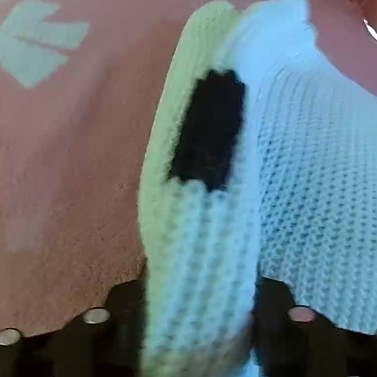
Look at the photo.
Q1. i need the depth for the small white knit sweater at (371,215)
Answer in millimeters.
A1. 151 mm

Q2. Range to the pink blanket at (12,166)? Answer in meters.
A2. 0.140 m

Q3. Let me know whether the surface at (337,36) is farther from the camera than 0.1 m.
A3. Yes

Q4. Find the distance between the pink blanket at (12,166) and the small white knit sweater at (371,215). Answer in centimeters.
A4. 20.0 cm

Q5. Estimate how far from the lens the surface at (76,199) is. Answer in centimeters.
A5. 14.1 cm

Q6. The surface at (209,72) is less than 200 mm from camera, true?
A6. Yes

